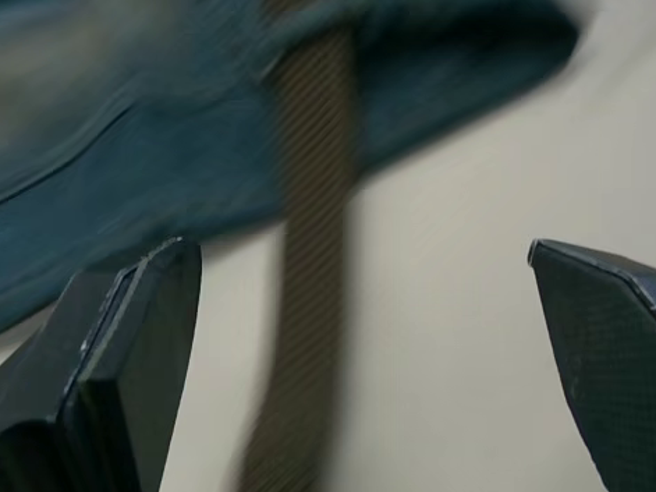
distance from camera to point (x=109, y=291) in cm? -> 7.0 cm.
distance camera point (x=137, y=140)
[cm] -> 23.6 cm.
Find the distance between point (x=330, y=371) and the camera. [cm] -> 16.6 cm.
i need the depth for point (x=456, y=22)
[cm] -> 22.4 cm.
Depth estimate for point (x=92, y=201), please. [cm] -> 22.3 cm.
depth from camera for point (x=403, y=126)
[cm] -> 20.9 cm.
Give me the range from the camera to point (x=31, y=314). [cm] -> 21.0 cm.
